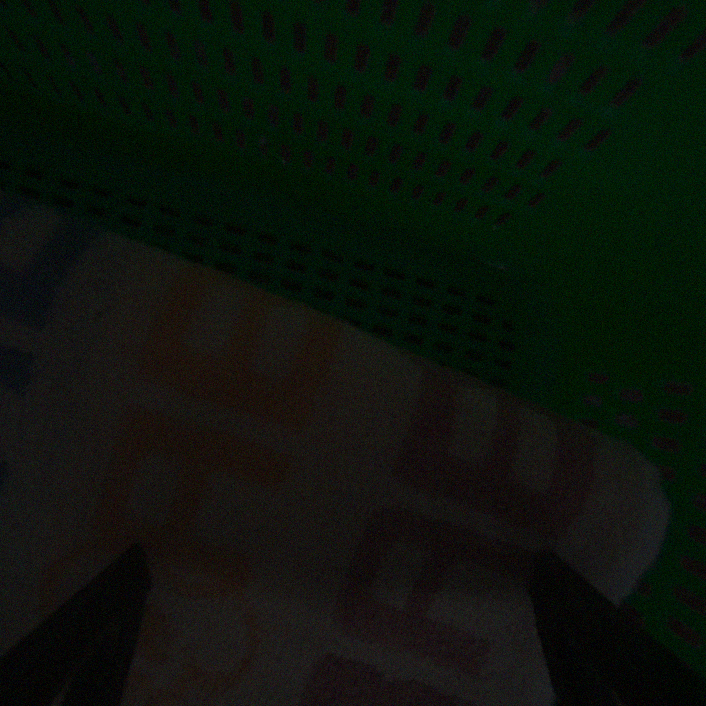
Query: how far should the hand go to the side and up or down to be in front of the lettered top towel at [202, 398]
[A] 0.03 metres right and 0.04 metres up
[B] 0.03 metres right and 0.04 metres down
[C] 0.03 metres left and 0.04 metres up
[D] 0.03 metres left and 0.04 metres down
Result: C
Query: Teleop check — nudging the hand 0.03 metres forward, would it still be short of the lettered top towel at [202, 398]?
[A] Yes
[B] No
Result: B
